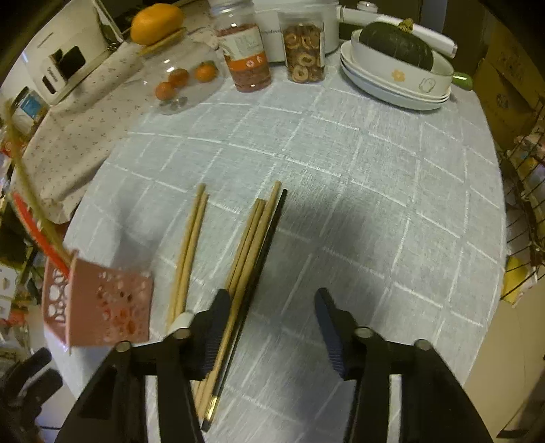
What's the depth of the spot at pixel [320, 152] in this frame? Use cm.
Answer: 19.9
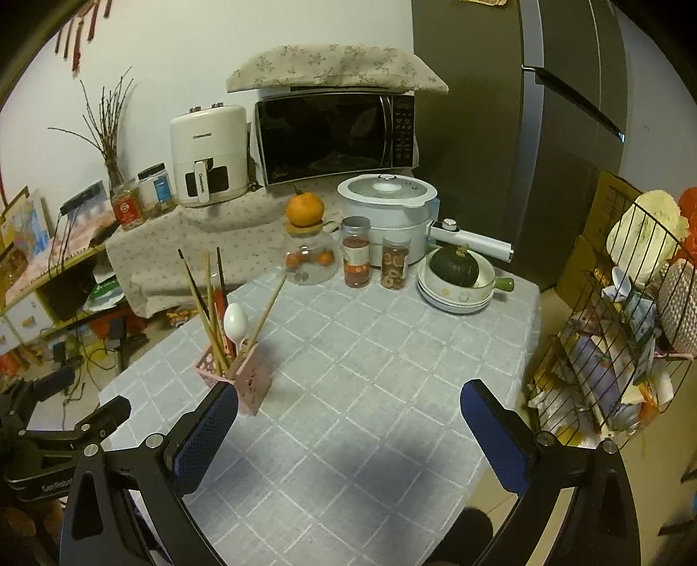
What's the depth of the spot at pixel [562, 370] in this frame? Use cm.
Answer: 46.8
